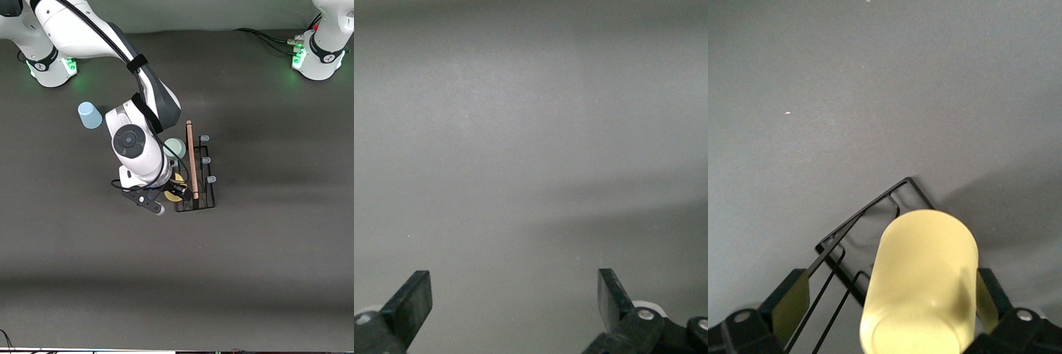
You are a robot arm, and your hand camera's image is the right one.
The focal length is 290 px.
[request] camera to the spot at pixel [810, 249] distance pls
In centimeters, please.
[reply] about 31.1 centimeters
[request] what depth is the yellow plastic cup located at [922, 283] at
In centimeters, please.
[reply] about 13.6 centimeters
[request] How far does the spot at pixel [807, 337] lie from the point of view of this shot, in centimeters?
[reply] about 34.2 centimeters
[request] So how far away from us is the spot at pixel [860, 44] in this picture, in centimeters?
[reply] about 25.2 centimeters
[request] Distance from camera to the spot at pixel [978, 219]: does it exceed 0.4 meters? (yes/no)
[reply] no
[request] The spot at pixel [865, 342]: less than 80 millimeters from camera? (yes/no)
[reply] no
